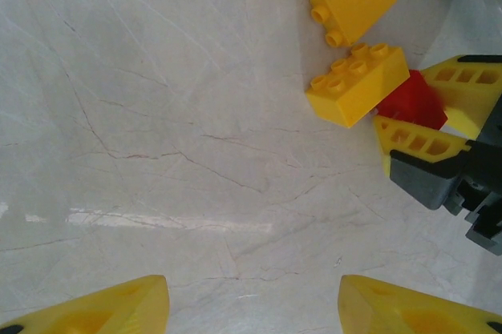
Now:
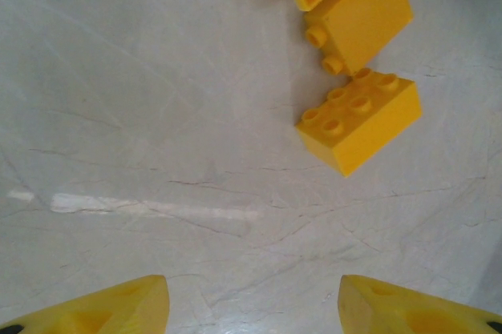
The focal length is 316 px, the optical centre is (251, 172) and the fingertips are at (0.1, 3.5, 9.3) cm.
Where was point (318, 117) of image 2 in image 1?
[324, 80]
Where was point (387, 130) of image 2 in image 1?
[381, 88]
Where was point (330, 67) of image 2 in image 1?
[332, 40]
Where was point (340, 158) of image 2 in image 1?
[343, 108]
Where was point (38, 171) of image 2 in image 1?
[103, 119]
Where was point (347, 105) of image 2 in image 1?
[347, 69]
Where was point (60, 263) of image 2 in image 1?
[113, 203]
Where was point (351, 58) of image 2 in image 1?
[349, 32]
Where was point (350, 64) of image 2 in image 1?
[347, 36]
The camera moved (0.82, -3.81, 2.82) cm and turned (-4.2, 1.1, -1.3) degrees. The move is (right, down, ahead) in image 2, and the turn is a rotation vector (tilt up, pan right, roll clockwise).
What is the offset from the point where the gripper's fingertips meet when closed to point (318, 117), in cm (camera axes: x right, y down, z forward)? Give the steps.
In image 1: (324, 80)
Lens distortion: small
Corrected for the turn = (324, 80) rotated by (4.2, -1.1, 1.3) degrees = (322, 56)
Disparity in y = 56 - 117 = -61 px
Pixels from centre = 56 - 172 = -116 px
Depth = (focal length * move down - pixels from centre * move ahead) / disparity = (316 * (-3.81) - (-116) * 2.82) / (-61) = (-1203.96 - (-327.12)) / (-61) = -876.84 / (-61) = 14.4 cm
Right of the camera = (x - centre x) * depth / focal length = (318 - 251) * 14.4 / 316 = 3.1 cm
Down from the camera = (y - centre y) * depth / focal length = (117 - 172) * 14.4 / 316 = -2.5 cm
Offset = (right, down, depth) - fingertips = (3.1, -2.5, 14.4) - (0.1, 3.5, 9.3) = (3.0, -6.0, 5.1) cm
Between the fingers? no
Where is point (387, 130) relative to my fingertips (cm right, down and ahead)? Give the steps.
In image 1: (381, 88)
Lens distortion: small
Corrected for the turn = (381, 88) rotated by (4.2, -1.1, 1.3) degrees = (379, 66)
Disparity in y = 66 - 130 = -64 px
Pixels from centre = 66 - 172 = -106 px
Depth = (focal length * move down - pixels from centre * move ahead) / disparity = (316 * (-3.81) - (-106) * 2.82) / (-64) = (-1203.96 - (-298.92)) / (-64) = -905.04 / (-64) = 14.1 cm
Right of the camera = (x - centre x) * depth / focal length = (387 - 251) * 14.1 / 316 = 6.1 cm
Down from the camera = (y - centre y) * depth / focal length = (130 - 172) * 14.1 / 316 = -1.9 cm
Offset = (right, down, depth) - fingertips = (6.1, -1.9, 14.1) - (0.1, 3.5, 9.3) = (6.0, -5.4, 4.8) cm
Between the fingers? no
